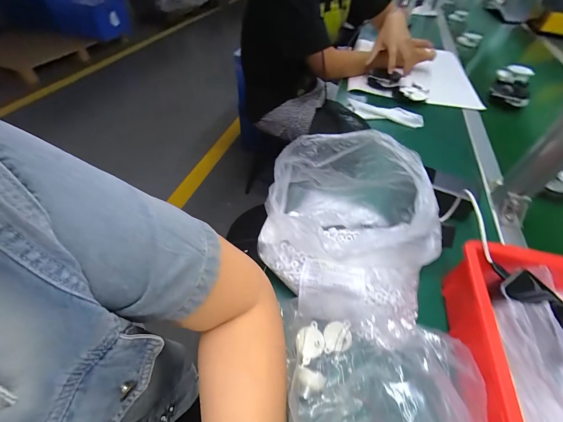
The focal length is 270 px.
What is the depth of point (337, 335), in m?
0.303
